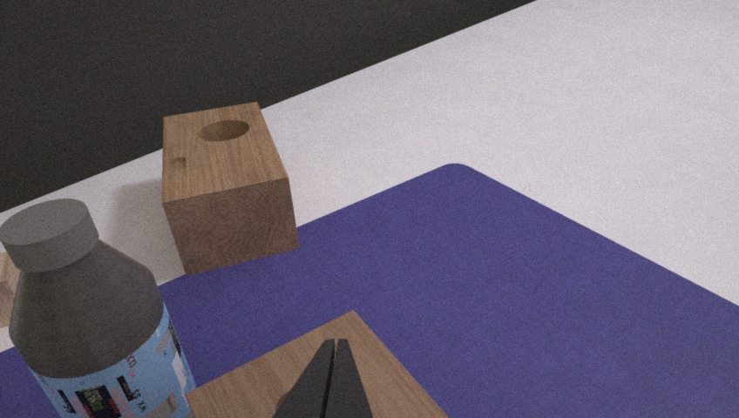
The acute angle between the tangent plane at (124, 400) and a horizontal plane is 90 deg.
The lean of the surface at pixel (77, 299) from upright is 29 deg.
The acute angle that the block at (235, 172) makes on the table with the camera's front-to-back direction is 17 deg.
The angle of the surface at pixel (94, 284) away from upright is 29 deg.
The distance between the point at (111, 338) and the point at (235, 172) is 7.3 inches.
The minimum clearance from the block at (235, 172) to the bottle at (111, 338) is 3.9 inches.
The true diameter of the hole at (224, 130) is 1.7 inches.
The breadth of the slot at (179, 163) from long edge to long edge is 0.4 inches.
